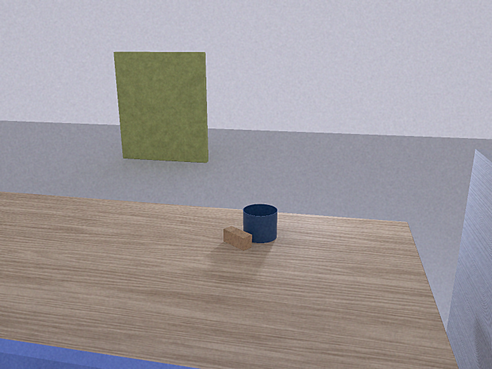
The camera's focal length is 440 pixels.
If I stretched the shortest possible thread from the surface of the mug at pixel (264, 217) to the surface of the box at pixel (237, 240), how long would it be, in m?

0.016

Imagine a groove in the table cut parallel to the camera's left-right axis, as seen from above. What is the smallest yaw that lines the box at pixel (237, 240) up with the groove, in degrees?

47

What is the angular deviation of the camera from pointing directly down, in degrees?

72

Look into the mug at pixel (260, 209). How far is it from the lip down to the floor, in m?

0.061

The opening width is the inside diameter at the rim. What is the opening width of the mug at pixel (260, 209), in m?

0.075

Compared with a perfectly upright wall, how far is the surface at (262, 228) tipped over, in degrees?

1

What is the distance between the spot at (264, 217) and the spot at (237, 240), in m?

0.076

